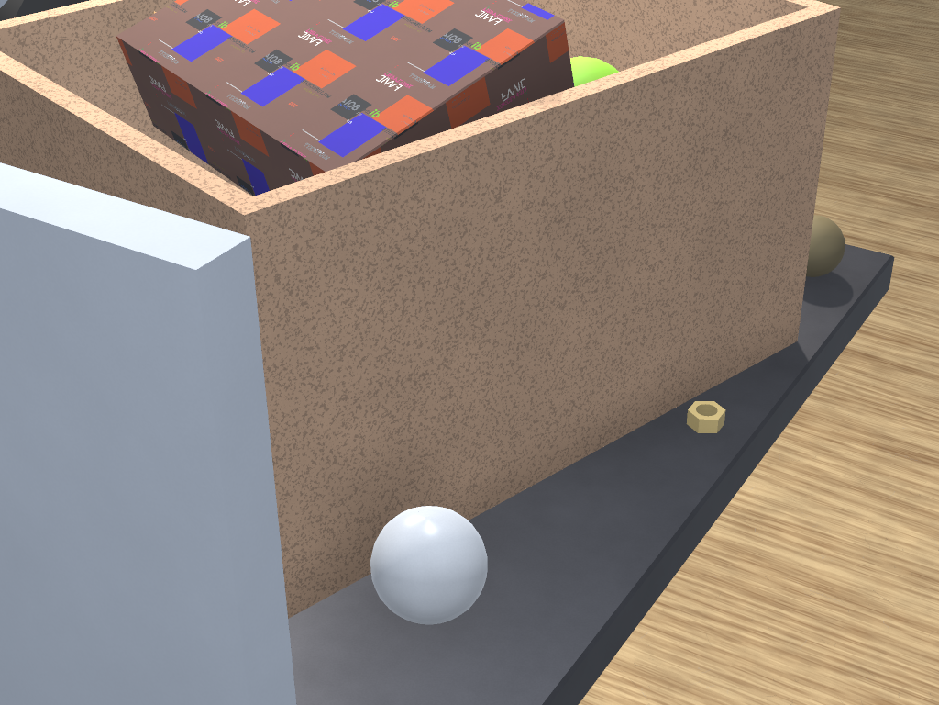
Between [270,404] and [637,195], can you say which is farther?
[637,195]

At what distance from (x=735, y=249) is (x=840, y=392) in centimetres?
129.6

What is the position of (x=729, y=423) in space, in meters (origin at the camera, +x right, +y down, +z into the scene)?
(0.154, 0.042, 0.842)

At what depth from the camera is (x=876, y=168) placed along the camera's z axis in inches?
107.56

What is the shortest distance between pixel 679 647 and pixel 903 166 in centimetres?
144.4

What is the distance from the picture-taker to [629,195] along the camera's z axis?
0.747 m

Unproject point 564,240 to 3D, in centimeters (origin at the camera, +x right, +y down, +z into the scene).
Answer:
(4.8, -5.7, 72.6)

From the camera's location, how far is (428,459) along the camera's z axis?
28.50 inches

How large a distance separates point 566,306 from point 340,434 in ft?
0.487

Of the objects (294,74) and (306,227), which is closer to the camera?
(306,227)

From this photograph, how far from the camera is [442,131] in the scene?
686 millimetres

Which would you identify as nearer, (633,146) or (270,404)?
(270,404)

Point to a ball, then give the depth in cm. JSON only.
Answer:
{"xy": [428, 565], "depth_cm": 66.3}

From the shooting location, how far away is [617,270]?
76.6 cm

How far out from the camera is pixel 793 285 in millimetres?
892

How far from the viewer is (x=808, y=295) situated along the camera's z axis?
97.3 cm

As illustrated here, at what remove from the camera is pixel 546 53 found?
0.709 metres

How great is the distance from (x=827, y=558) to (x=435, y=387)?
1.163 metres
